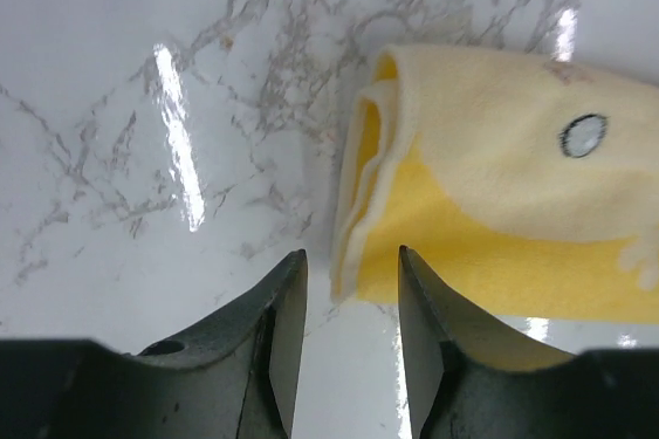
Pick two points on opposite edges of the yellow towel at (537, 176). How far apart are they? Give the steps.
Actual size: about 11.3 cm
Endpoints: (525, 314), (548, 59)
Size in pixels = sqrt((548 - 525)^2 + (314 - 59)^2) = 256 px
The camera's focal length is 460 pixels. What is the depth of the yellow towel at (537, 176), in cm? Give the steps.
Distance = focal length * actual size / size in pixels = 460 * 11.3 / 256 = 20.3 cm
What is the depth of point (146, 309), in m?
0.21
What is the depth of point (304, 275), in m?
0.14
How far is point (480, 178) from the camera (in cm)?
18.8
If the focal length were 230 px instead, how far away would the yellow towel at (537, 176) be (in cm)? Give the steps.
Distance = focal length * actual size / size in pixels = 230 * 11.3 / 256 = 10.2 cm
